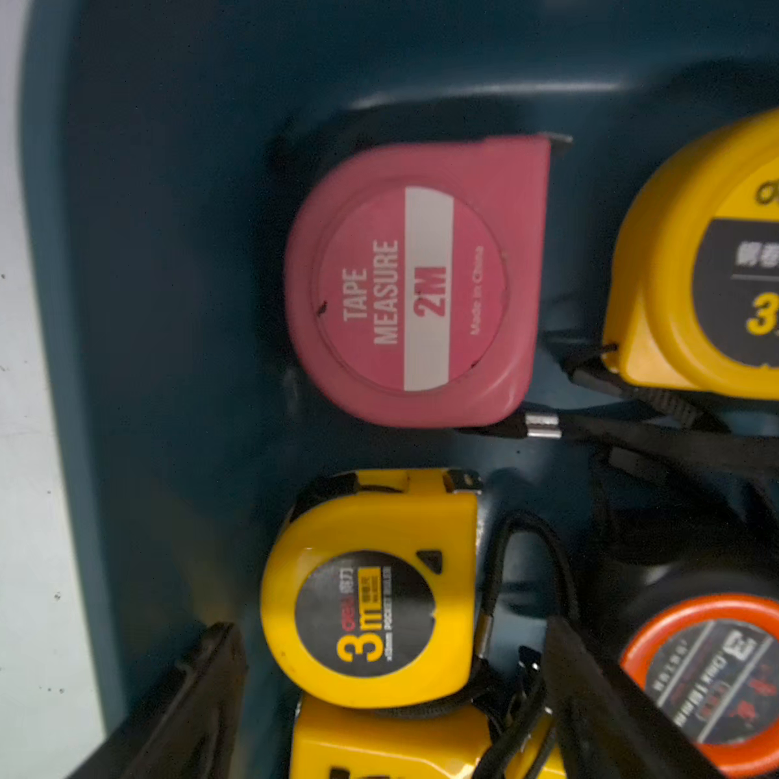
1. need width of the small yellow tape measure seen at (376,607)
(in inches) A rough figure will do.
approximately 2 inches
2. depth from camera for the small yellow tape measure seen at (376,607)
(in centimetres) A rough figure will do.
approximately 10 centimetres
